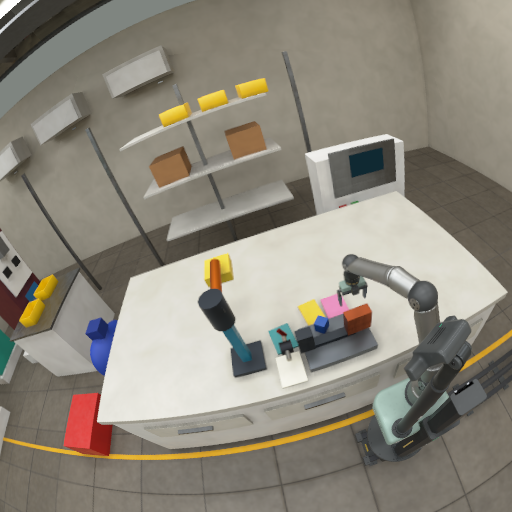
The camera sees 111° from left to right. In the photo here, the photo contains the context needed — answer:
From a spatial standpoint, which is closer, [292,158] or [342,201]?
[342,201]

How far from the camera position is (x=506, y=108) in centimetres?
225.1

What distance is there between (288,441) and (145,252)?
151.72 inches

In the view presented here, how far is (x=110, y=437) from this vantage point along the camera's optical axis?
188.2 cm

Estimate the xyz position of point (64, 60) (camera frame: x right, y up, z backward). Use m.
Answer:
(-3.204, 3.271, -2.713)

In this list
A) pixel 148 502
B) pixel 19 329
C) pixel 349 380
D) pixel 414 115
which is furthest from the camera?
pixel 414 115

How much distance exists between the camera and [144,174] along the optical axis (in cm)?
434.8

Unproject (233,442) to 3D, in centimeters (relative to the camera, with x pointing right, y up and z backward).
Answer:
(-17.7, -146.8, -171.7)

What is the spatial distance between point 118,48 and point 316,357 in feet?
16.112

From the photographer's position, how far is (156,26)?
2843 mm

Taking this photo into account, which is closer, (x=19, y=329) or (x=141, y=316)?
(x=141, y=316)

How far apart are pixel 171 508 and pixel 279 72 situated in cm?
562.6

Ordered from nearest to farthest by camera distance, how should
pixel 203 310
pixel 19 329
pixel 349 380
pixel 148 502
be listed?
pixel 203 310 < pixel 349 380 < pixel 148 502 < pixel 19 329

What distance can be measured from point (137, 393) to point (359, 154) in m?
2.511

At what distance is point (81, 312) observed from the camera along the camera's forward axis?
266.1 centimetres

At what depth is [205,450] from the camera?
1700 millimetres

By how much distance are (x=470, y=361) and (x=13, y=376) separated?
20.180 feet

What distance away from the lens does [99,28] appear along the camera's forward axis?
2.566 metres

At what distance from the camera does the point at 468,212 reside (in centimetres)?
283.6

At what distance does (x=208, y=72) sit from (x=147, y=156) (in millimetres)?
1790

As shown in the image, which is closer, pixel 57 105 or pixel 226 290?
pixel 226 290

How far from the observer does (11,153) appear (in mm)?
3058

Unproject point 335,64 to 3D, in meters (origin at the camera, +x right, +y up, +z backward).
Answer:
(1.382, 3.329, -3.608)
